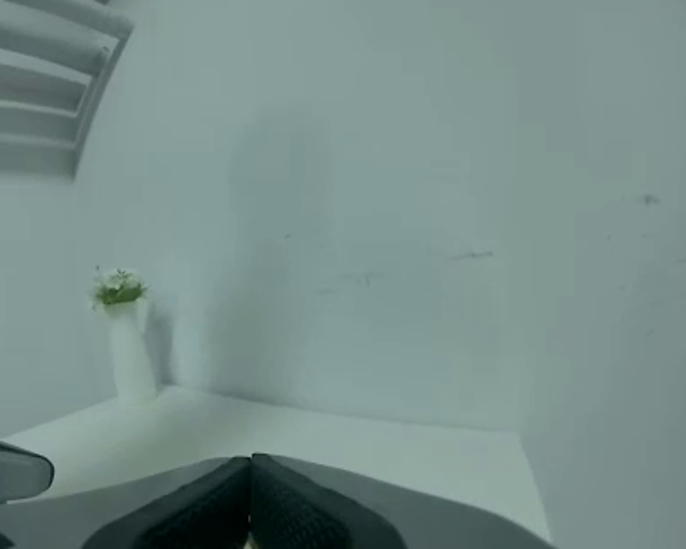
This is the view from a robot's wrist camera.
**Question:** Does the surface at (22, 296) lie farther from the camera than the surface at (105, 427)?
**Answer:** Yes

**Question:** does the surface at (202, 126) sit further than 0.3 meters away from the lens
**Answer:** Yes

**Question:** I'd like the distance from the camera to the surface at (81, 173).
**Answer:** Approx. 0.747 meters

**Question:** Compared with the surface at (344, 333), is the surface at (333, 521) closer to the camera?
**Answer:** Yes

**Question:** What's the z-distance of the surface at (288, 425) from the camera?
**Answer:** Approx. 0.386 meters

